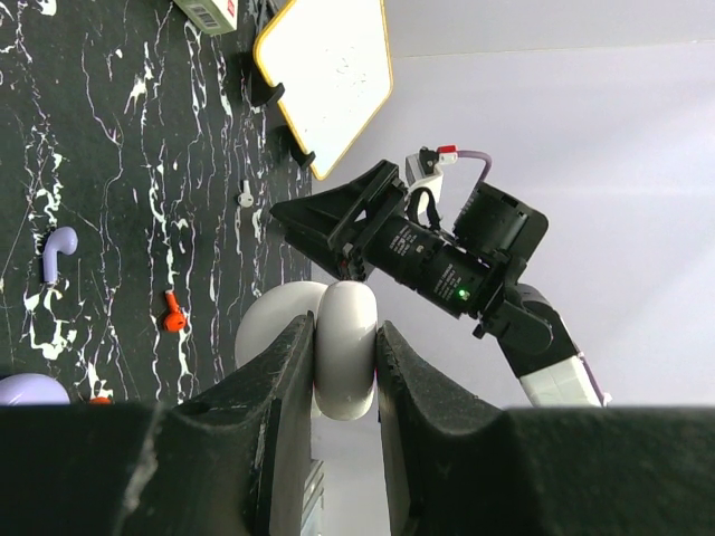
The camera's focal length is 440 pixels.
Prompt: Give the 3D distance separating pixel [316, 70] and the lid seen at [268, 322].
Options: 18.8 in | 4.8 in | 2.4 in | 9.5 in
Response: 18.8 in

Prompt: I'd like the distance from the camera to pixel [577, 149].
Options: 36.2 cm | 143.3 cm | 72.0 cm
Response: 72.0 cm

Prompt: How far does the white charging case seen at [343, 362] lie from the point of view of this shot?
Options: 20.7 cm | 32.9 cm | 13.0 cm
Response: 13.0 cm

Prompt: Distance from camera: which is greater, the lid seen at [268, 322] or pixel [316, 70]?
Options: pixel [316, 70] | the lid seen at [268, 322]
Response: pixel [316, 70]

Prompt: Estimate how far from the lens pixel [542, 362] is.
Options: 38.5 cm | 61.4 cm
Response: 38.5 cm

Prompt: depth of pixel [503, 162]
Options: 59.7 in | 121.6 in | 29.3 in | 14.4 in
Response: 29.3 in

